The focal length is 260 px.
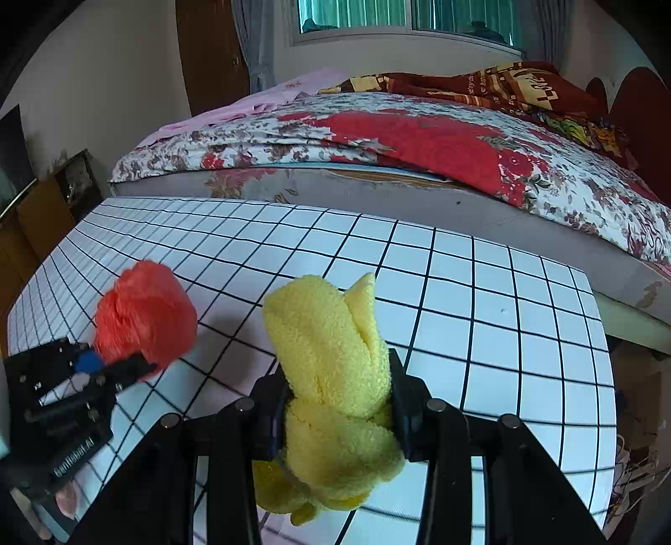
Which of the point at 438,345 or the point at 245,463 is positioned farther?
the point at 438,345

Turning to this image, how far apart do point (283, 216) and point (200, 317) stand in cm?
16.6

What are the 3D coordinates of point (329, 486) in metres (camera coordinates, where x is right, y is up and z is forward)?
(-0.003, -0.062, 0.063)

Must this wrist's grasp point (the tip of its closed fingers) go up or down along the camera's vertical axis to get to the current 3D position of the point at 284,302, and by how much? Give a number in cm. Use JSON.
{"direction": "up", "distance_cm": 3.2}

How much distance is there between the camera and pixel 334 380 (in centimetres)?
7.6

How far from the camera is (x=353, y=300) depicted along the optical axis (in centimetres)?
9.3

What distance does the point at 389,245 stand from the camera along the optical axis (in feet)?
0.86

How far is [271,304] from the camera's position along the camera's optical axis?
9.2 cm

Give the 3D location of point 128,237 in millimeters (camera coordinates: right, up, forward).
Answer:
(-378, 93, 342)

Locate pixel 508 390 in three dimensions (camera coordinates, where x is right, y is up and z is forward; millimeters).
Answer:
(122, -73, 145)

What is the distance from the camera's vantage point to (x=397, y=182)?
31.2 centimetres

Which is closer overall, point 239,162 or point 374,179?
point 374,179

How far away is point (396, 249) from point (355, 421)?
0.674 ft

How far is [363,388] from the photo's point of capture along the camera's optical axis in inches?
3.06

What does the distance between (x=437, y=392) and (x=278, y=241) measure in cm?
22.1

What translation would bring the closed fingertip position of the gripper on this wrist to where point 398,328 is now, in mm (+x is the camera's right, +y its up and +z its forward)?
(45, 5, 64)

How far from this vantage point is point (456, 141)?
288mm

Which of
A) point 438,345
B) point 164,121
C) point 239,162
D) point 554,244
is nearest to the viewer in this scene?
point 438,345

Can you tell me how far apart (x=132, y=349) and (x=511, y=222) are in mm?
396

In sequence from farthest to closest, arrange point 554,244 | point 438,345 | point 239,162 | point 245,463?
1. point 239,162
2. point 554,244
3. point 438,345
4. point 245,463

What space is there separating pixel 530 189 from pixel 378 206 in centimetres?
21.2

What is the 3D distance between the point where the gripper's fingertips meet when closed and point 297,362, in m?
0.05

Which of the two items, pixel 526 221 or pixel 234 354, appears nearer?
pixel 234 354

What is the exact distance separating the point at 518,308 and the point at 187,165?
1.919 feet

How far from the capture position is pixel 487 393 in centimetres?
14.7

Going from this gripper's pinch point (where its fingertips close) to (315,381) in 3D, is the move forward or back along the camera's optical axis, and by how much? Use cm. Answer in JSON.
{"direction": "back", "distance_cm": 5.1}

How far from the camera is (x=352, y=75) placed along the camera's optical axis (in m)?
1.28
